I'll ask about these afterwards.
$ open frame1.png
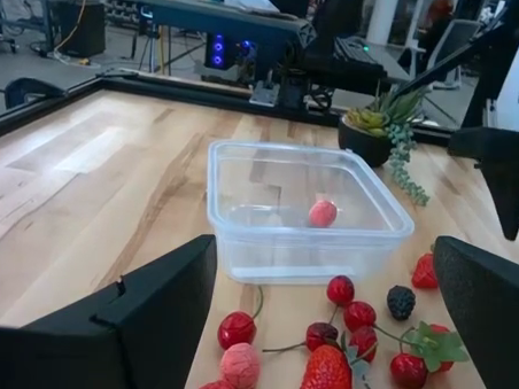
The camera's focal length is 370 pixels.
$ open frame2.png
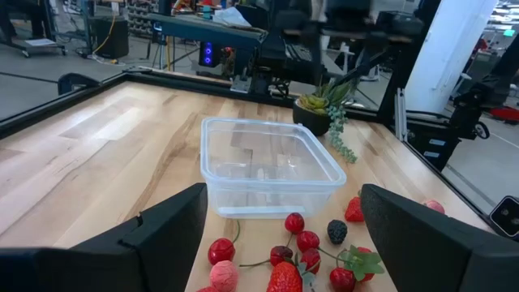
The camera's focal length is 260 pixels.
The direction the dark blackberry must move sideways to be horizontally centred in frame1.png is left.
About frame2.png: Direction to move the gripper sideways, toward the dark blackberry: right.
